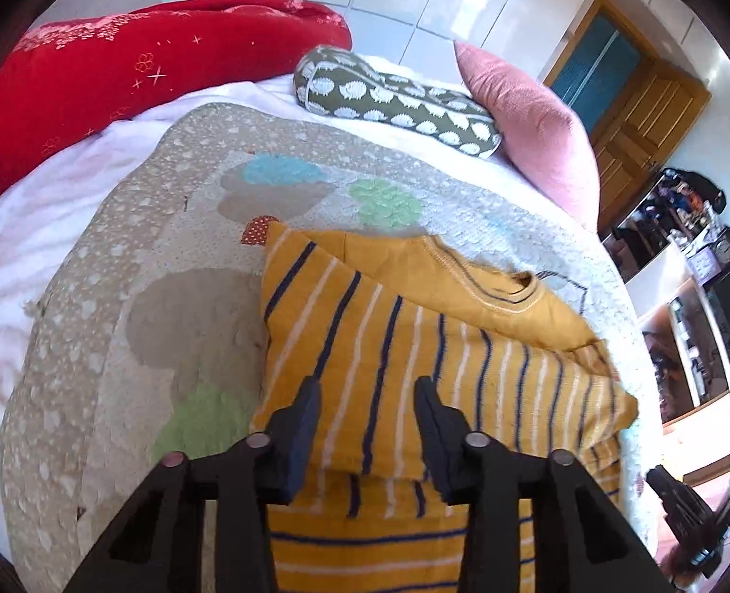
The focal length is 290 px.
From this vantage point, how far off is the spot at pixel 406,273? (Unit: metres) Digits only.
0.254
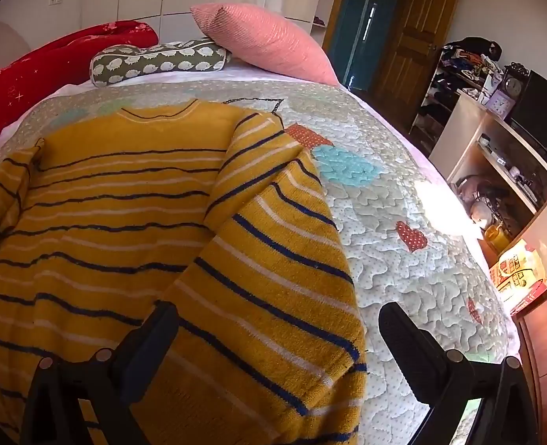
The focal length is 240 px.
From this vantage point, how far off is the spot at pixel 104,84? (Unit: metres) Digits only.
0.463
